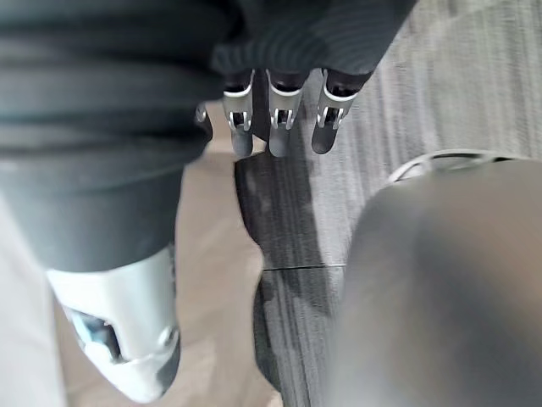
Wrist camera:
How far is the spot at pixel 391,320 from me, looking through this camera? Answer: 13.5 cm
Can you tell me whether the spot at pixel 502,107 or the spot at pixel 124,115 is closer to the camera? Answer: The spot at pixel 124,115
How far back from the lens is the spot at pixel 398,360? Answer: 11.9 cm
